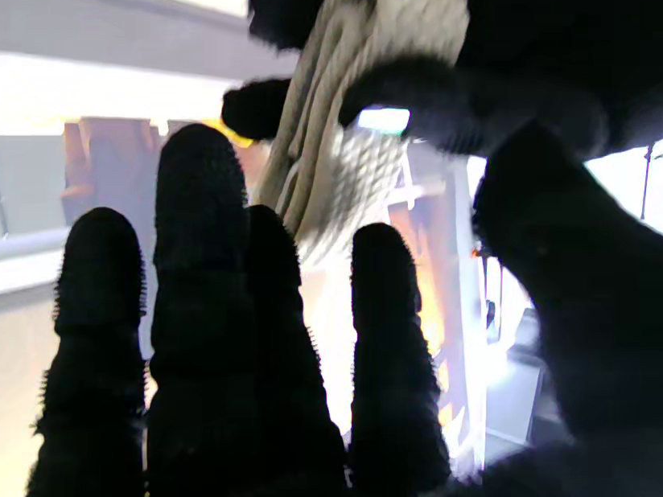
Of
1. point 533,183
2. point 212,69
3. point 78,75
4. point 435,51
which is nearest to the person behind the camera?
point 533,183

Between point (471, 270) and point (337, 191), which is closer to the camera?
point (337, 191)

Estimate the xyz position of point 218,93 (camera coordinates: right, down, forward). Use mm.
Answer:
(-141, -192, 532)

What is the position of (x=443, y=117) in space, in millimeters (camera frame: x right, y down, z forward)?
(28, -33, 116)

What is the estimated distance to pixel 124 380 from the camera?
91mm

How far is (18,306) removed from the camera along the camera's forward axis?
13.52 inches

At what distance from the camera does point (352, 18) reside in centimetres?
11.8

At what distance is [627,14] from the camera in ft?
0.440

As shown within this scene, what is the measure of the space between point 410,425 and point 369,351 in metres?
0.020

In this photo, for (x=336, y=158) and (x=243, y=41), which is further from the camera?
(x=243, y=41)

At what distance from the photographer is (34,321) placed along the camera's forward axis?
1.156ft

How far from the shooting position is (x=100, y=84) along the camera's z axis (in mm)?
410

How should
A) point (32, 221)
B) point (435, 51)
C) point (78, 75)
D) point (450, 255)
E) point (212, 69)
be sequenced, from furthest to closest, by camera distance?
1. point (450, 255)
2. point (212, 69)
3. point (78, 75)
4. point (32, 221)
5. point (435, 51)

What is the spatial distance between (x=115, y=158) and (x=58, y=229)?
0.093 metres

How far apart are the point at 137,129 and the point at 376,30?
1.311 ft

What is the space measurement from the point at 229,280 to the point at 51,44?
425mm

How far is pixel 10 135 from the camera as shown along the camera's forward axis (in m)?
0.343

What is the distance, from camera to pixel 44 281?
14.20 inches

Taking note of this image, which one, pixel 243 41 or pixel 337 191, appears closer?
pixel 337 191

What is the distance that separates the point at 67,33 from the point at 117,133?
99mm

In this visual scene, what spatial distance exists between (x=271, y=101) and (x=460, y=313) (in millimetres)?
1075

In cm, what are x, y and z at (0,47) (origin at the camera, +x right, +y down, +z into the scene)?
(-28.0, -17.0, 33.9)

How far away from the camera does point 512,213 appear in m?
0.077
